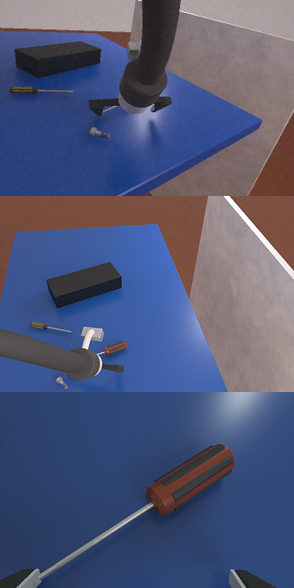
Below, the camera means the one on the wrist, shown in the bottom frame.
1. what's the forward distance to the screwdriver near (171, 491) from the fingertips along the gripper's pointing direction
The screwdriver near (171, 491): 16 millimeters.
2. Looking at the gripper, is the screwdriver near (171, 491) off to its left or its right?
The screwdriver near (171, 491)? right.
